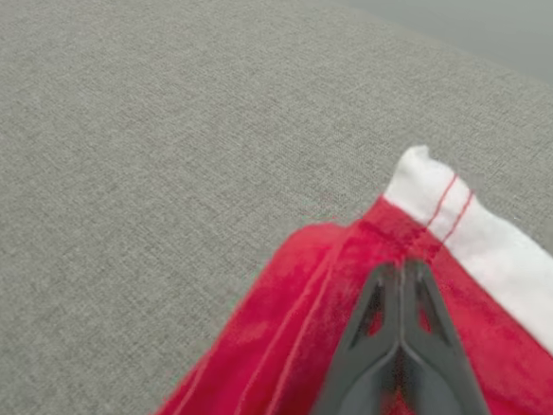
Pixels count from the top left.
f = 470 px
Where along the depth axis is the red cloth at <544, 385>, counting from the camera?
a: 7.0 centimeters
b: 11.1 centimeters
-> b
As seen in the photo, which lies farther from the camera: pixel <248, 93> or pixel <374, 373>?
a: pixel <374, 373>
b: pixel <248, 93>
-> b
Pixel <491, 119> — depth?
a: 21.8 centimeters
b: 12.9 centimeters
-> a
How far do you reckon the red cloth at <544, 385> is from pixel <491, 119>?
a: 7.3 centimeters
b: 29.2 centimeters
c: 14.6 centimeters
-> c
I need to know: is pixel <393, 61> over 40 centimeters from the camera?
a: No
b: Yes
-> a
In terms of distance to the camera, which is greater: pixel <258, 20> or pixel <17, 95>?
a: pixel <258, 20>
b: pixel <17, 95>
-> a
